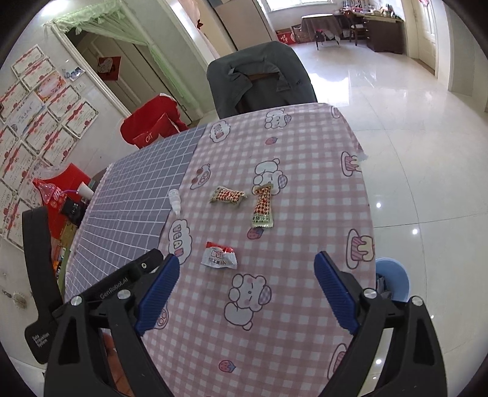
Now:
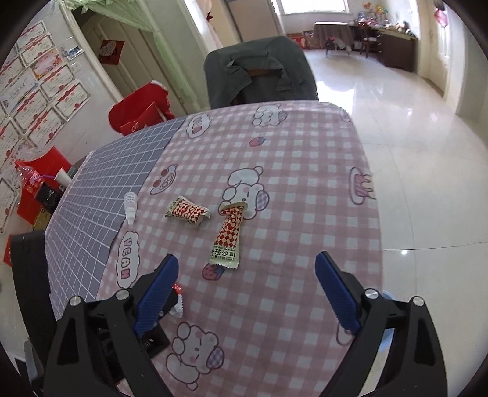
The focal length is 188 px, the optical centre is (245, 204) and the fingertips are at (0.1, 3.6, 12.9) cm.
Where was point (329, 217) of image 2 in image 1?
[329, 186]
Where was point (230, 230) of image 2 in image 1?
[264, 203]
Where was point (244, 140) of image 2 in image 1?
[261, 140]
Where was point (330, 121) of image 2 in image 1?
[324, 119]
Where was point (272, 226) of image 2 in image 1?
[291, 197]
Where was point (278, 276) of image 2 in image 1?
[301, 228]
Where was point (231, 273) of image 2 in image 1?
[269, 231]
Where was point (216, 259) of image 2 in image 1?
[257, 223]
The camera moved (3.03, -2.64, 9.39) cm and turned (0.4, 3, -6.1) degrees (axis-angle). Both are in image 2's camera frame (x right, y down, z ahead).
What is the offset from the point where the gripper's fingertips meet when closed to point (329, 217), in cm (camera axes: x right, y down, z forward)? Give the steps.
In image 1: (329, 186)
Lens distortion: too large to triangulate
Depth ≈ 18.5 cm
Right of the camera ≈ 8.9 cm
Down from the camera ≈ 1.4 cm
Offset = (right, down, depth) - fingertips = (8.9, 1.4, 18.5) - (0.1, 3.6, 12.9) = (8.8, -2.2, 5.6) cm
Is that point where the fingertips would close? no
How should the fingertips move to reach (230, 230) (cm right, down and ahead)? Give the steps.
In image 1: (264, 203)
Lens distortion: small
Corrected for the turn = (264, 203) rotated by (-0.4, -3, 6.1) degrees = (254, 206)
Disparity in x = 254 - 230 = 24 px
Pixels from centre = 254 - 245 = 9 px
Depth = (focal length · move right - pixels from centre · move ahead) / disparity = (188 · 3.03 - 9 · 9.39) / 24 = (569.64 - 84.51) / 24 = 485.13 / 24 = 20.2 cm
Right of the camera = (x - centre x) · depth / focal length = (230 - 245) · 20.2 / 188 = -1.6 cm
Down from the camera = (y - centre y) · depth / focal length = (230 - 204) · 20.2 / 188 = 2.8 cm
Offset = (right, down, depth) - fingertips = (-1.6, 2.8, 20.2) - (0.1, 3.6, 12.9) = (-1.7, -0.8, 7.3) cm
Is that point where the fingertips would close? no
